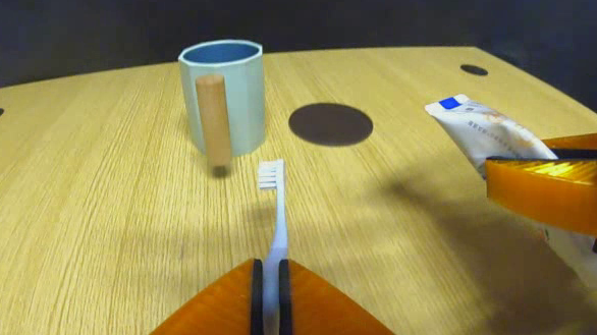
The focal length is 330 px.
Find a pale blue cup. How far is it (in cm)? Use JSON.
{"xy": [235, 94], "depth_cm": 30.2}
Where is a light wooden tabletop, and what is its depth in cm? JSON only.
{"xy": [69, 227], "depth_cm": 25.4}
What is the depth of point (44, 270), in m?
0.207
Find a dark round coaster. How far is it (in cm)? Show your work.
Location: (330, 123)
Edges: (288, 125), (373, 125)
Apparent span = 373 - 288 = 85 px
True span ≈ 10.5 cm
Depth = focal length · true span / apparent span = 330 · 10.5 / 85 = 40.8 cm
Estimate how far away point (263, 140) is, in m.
0.361
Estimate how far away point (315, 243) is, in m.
0.242
